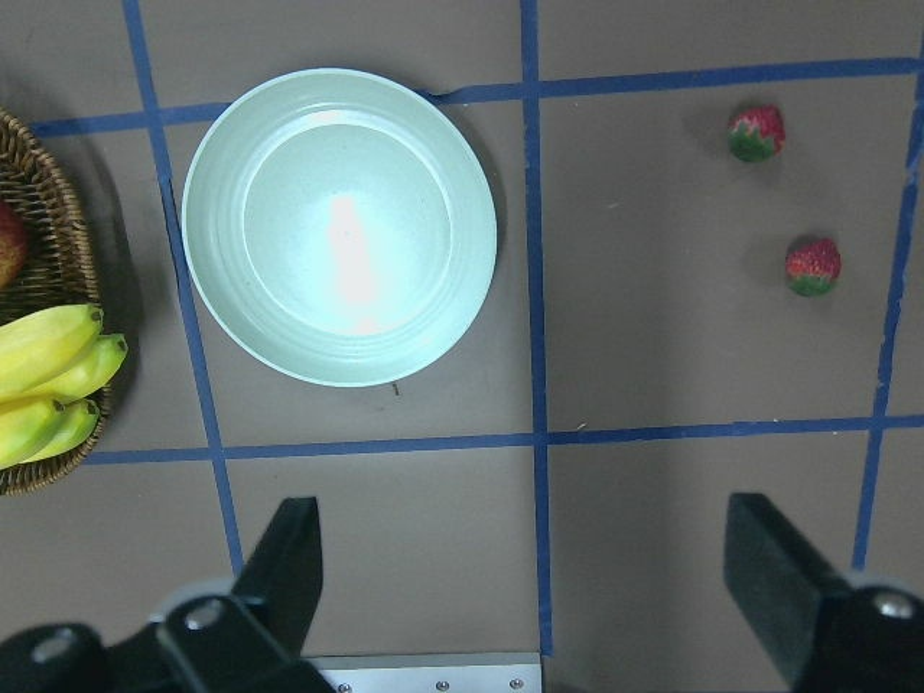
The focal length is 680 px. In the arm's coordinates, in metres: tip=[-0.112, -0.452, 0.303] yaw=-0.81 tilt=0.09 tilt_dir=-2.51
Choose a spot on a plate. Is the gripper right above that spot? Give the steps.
Plate: at (340, 224)
Spot straight below the gripper: (505, 270)
Offset right in the picture ≈ -0.107 m
Offset up in the picture ≈ 0.033 m
Picture right, in the arm's axes = (cos(yaw), sin(yaw)) = (cos(-0.81), sin(-0.81)) = (0.689, -0.724)
Picture up, in the arm's axes = (-sin(yaw), cos(yaw)) = (0.724, 0.689)
Move = offset right × picture right + offset up × picture up = -0.107 × (0.689, -0.724) + 0.033 × (0.724, 0.689) = (-0.050, 0.100) m
Goal = tip + move = (-0.112, -0.452) + (-0.050, 0.100) = (-0.162, -0.352) m
Length of the move = √((-0.050)² + 0.100²) = 0.112 m
Lined up (within 0.02 m)? 0.112 ≥ 0.02, so no
